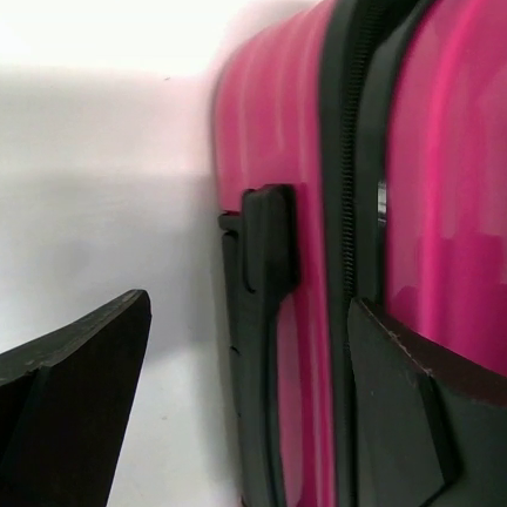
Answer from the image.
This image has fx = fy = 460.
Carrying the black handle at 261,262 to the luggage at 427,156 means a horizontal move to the right in the frame.
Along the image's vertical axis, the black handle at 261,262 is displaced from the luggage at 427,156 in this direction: down.
